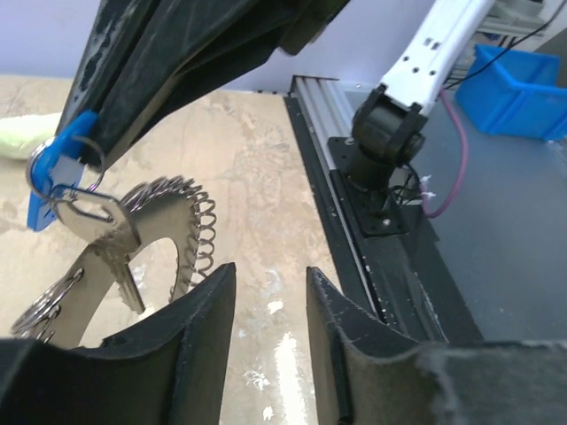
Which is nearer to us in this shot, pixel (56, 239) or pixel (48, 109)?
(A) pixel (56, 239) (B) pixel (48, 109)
A
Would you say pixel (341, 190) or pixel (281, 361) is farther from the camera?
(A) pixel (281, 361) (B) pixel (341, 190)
B
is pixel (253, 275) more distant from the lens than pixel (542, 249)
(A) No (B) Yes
A
